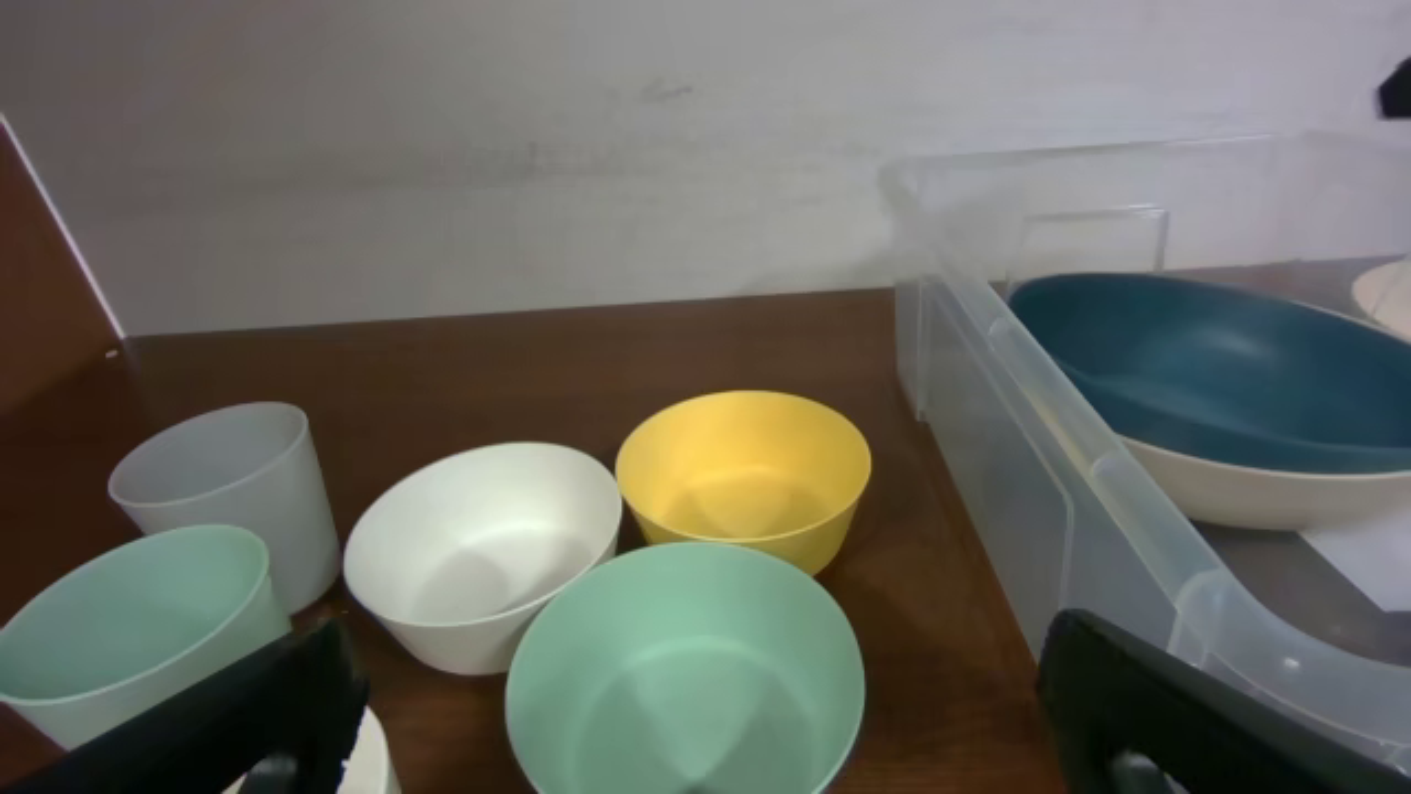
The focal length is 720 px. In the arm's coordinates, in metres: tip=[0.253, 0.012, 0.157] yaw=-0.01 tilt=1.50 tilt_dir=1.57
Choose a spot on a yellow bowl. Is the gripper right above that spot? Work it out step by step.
Yellow bowl: pixel (746, 464)
Where the gripper would land: below the image
Error right in the image ≈ 0.010 m
Error up in the image ≈ 0.260 m
Image right, in the arm's axes = (cos(yaw), sin(yaw)) = (cos(-0.01), sin(-0.01)) = (1.000, -0.010)
Image up, in the arm's axes = (-sin(yaw), cos(yaw)) = (0.010, 1.000)
Move = error right × image right + error up × image up = 0.010 × (1.000, -0.010) + 0.260 × (0.010, 1.000) = (0.013, 0.260) m
Goal = tip + move = (0.253, 0.012) + (0.013, 0.260) = (0.266, 0.272) m
Length of the move = √(0.013² + 0.260²) = 0.260 m
Lined up (within 0.02 m)? 0.260 ≥ 0.02, so no
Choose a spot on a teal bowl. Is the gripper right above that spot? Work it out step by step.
Teal bowl: pixel (684, 693)
Where the gripper would land: below the image
Error right in the image ≈ -0.019 m
Error up in the image ≈ 0.118 m
Image right, in the arm's axes = (cos(yaw), sin(yaw)) = (cos(-0.01), sin(-0.01)) = (1.000, -0.010)
Image up, in the arm's axes = (-sin(yaw), cos(yaw)) = (0.010, 1.000)
Move = error right × image right + error up × image up = -0.019 × (1.000, -0.010) + 0.118 × (0.010, 1.000) = (-0.018, 0.118) m
Goal = tip + move = (0.253, 0.012) + (-0.018, 0.118) = (0.235, 0.130) m
Length of the move = √((-0.018)² + 0.118²) = 0.119 m
Lined up (within 0.02 m)? 0.119 ≥ 0.02, so no
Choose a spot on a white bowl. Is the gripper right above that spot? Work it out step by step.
White bowl: pixel (492, 528)
Where the gripper would land: below the image
Error right in the image ≈ -0.120 m
Error up in the image ≈ 0.217 m
Image right, in the arm's axes = (cos(yaw), sin(yaw)) = (cos(-0.01), sin(-0.01)) = (1.000, -0.010)
Image up, in the arm's axes = (-sin(yaw), cos(yaw)) = (0.010, 1.000)
Move = error right × image right + error up × image up = -0.120 × (1.000, -0.010) + 0.217 × (0.010, 1.000) = (-0.118, 0.218) m
Goal = tip + move = (0.253, 0.012) + (-0.118, 0.218) = (0.135, 0.230) m
Length of the move = √((-0.118)² + 0.218²) = 0.248 m
Lined up (within 0.02 m)? 0.248 ≥ 0.02, so no
